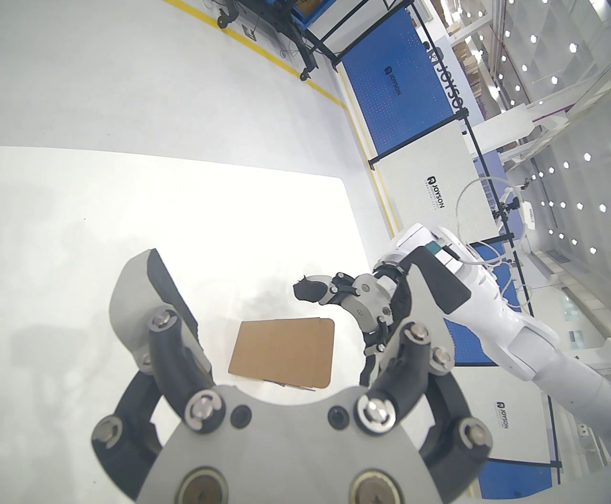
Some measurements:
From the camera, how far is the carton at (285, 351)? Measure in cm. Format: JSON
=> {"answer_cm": 27.9}
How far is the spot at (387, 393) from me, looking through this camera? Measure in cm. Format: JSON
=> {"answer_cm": 6.4}
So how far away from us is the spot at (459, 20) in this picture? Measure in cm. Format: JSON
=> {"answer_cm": 305.4}
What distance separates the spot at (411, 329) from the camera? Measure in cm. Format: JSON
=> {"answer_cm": 8.1}
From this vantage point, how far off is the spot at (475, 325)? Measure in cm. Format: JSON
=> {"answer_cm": 35.9}
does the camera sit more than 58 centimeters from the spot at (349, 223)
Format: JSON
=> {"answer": true}
